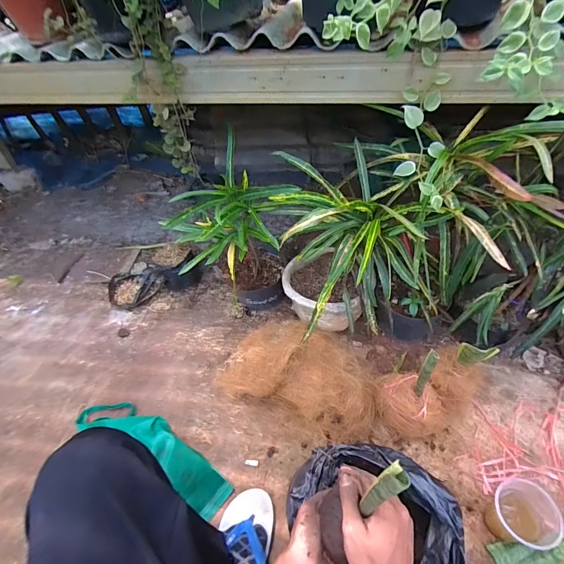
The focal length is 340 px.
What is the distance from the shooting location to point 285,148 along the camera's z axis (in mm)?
1275

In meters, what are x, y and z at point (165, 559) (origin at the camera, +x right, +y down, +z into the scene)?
(-0.118, 0.281, 0.346)

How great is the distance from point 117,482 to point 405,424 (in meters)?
0.54

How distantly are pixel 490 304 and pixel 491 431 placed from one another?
0.32 metres

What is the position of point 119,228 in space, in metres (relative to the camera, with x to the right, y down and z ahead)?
(-0.607, -0.198, 1.273)

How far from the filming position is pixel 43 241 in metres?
1.28

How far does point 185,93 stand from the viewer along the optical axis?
663mm

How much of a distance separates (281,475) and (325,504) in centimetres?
28.8

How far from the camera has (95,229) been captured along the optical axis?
4.172ft

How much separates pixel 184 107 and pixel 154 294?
537 millimetres

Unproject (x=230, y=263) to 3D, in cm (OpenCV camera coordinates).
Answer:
(-11.4, -4.1, 75.6)

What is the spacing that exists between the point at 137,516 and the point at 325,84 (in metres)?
0.68

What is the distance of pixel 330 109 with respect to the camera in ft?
3.87

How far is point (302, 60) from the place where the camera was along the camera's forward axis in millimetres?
590

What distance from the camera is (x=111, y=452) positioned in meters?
0.36

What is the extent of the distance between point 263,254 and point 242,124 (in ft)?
1.84

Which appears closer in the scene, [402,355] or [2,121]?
[402,355]

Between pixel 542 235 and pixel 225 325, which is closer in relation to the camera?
pixel 542 235

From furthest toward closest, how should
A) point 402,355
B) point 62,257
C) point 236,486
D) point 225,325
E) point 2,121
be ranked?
point 2,121 > point 62,257 > point 225,325 > point 402,355 > point 236,486

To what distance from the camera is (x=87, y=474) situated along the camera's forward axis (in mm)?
335

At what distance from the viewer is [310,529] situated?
423 mm

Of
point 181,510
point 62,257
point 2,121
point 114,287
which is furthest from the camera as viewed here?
point 2,121

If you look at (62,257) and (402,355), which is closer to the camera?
(402,355)
